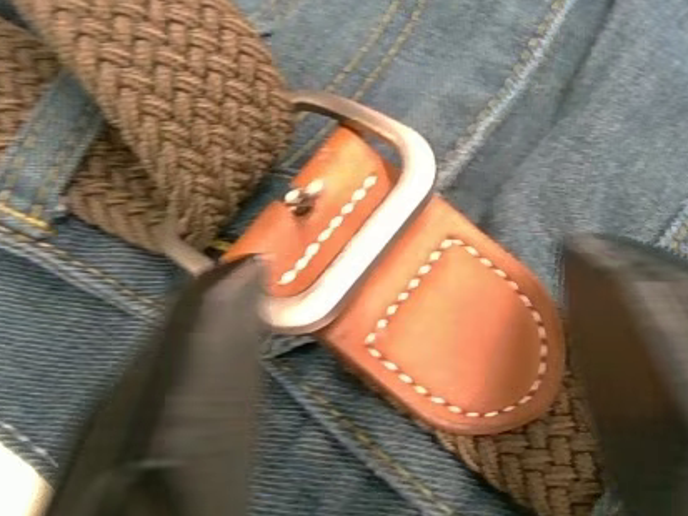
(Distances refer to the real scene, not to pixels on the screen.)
Operator: The point at (568,72) is how far from the point at (567,358)?
Robot: 79 millimetres
Operator: Estimate how far from the lens the point at (462,14) is.
Robot: 160 millimetres
Operator: nearer the camera? the point at (40,393) or the buckle at (347,230)
Robot: the buckle at (347,230)
Operator: what depth is the point at (497,273) at
Robot: 112 millimetres
Operator: In terms of depth, which comes first from the camera: the point at (567,358) or the point at (598,29)?
Robot: the point at (567,358)
Operator: Estimate how far from the lens the point at (242,64) is.
Robot: 125 millimetres
Operator: Estimate, in the real 3D scene, the distance from the buckle at (347,230) to the point at (40,393).
Robot: 74 millimetres
